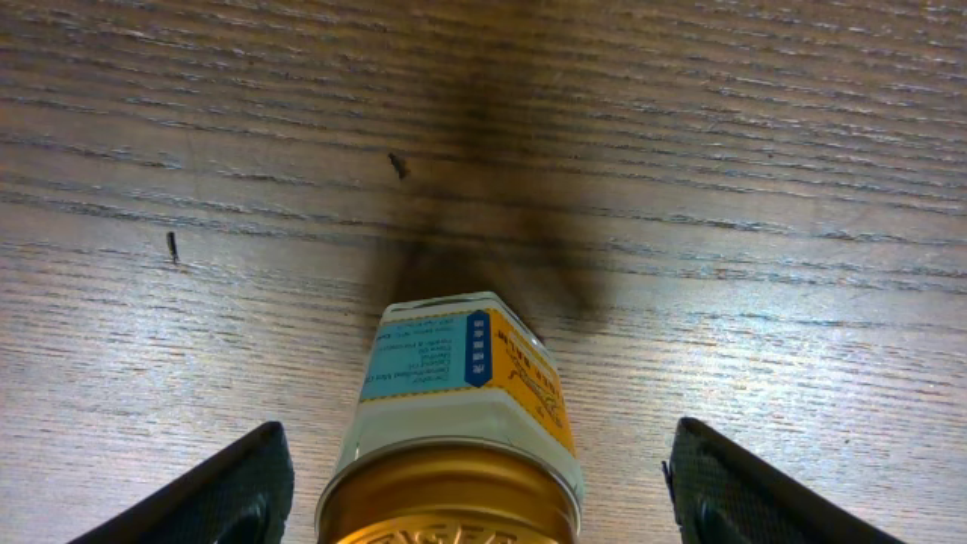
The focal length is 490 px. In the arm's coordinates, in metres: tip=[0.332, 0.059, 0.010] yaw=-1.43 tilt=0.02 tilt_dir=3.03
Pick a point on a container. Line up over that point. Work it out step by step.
Container: pixel (458, 467)
Where the gripper would land: (480, 375)
Gap right in the image ≈ -0.003 m
Gap up in the image ≈ 0.022 m (measured in the arm's xy plane; from this camera angle, the point appears below the landing spot)
Image right, in the arm's axes = (cos(yaw), sin(yaw)) = (cos(-1.43), sin(-1.43)) = (0.140, -0.990)
Image up, in the arm's axes = (-sin(yaw), cos(yaw)) = (0.990, 0.140)
Move = gap right × image right + gap up × image up = -0.003 × (0.140, -0.990) + 0.022 × (0.990, 0.140) = (0.021, 0.006) m
Target = tip + move = (0.332, 0.059) + (0.021, 0.006) = (0.353, 0.065) m
Distance to move = √(0.021² + 0.006²) = 0.022 m
Already lined up (within 0.02 m)? 0.022 ≥ 0.02, so no
